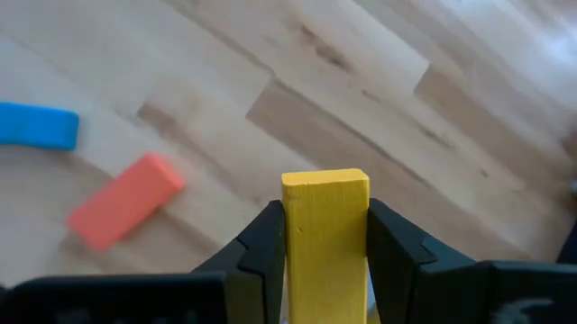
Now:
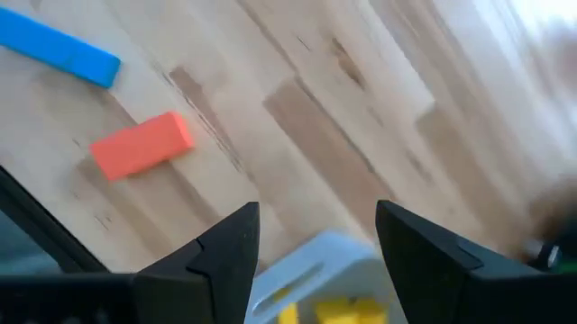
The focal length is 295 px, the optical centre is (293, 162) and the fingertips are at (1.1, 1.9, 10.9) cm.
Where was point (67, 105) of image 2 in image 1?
[30, 181]
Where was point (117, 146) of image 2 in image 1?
[96, 209]
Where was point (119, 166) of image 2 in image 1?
[107, 231]
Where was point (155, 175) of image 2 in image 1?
[150, 228]
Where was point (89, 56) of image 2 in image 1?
[39, 119]
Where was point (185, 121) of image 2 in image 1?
[166, 160]
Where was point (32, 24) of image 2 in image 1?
out of view
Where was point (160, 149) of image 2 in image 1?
[148, 199]
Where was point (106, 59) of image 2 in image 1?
[62, 119]
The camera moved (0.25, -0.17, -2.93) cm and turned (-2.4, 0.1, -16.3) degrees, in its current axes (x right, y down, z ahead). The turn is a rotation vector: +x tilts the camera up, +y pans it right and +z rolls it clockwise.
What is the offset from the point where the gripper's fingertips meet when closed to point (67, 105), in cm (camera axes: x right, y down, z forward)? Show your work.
In image 1: (30, 181)
Lens distortion: small
Corrected for the turn = (30, 181) rotated by (2.4, -0.1, 16.3) degrees = (35, 94)
Shift in x = 35 - 67 = -32 px
Pixels from centre = 35 - 293 = -258 px
Depth = (focal length * move right - pixels from centre * move ahead) / shift = (295 * 0.25 - (-258) * (-2.93)) / (-32) = (73.75 - 755.94) / (-32) = -682.19 / (-32) = 21.3 cm
Right of the camera ~ -16.7 cm
Down from the camera ~ -4.2 cm
From the fingertips = (right, down, depth) - fingertips = (-16.7, -4.2, 21.3) - (1.1, 1.9, 10.9) = (-17.8, -6.1, 10.4) cm
Between the fingers? no
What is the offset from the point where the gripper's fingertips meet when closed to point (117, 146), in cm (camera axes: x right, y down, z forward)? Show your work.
In image 1: (96, 209)
Lens distortion: small
Corrected for the turn = (96, 209) rotated by (2.4, -0.1, 16.3) degrees = (92, 140)
Shift in x = 92 - 117 = -25 px
Pixels from centre = 92 - 293 = -201 px
Depth = (focal length * move right - pixels from centre * move ahead) / shift = (295 * 0.25 - (-201) * (-2.93)) / (-25) = (73.75 - 588.93) / (-25) = -515.18 / (-25) = 20.6 cm
Right of the camera ~ -12.5 cm
Down from the camera ~ -1.2 cm
From the fingertips = (right, down, depth) - fingertips = (-12.5, -1.2, 20.6) - (1.1, 1.9, 10.9) = (-13.6, -3.1, 9.7) cm
Between the fingers? no
